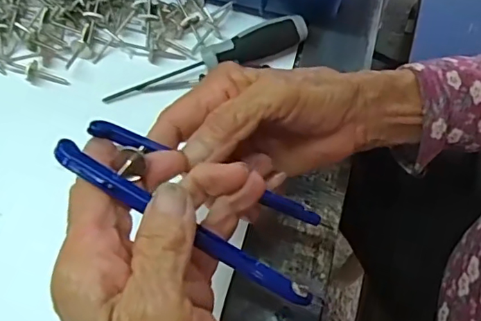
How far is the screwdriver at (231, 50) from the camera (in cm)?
36.2
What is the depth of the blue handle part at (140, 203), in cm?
21.1
